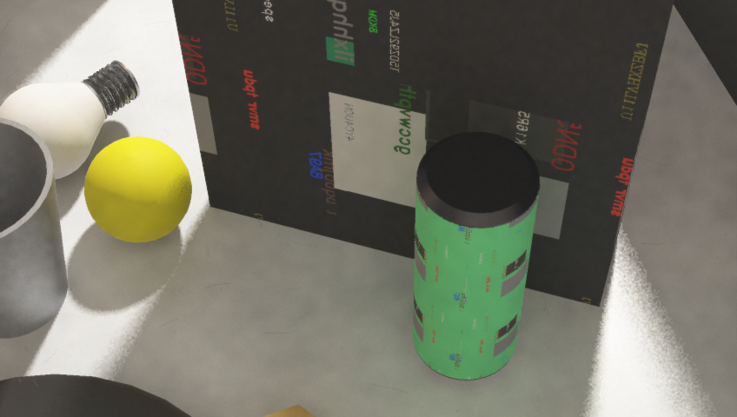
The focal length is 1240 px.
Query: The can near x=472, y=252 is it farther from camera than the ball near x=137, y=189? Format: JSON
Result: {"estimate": false}
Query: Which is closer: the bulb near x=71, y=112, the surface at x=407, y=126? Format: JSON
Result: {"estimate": "surface at x=407, y=126"}
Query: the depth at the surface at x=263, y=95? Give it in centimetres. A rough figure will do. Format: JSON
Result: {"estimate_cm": 60}
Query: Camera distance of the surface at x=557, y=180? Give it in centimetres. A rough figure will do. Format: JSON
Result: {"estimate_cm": 58}
